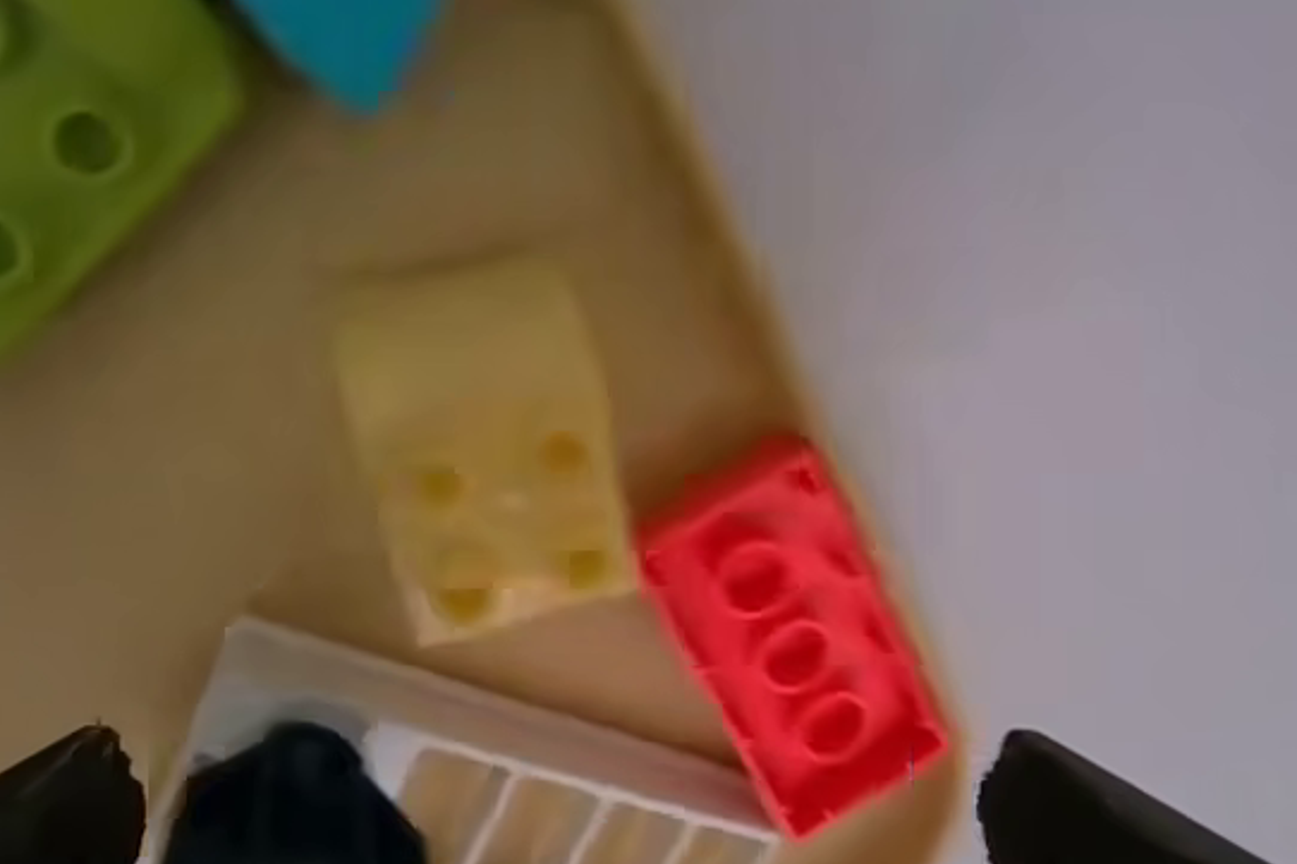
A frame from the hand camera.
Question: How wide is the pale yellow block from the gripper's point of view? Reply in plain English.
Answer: Just about 36 mm.

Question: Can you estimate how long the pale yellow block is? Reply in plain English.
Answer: Roughly 52 mm.

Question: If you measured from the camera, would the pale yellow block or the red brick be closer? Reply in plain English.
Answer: That's the pale yellow block.

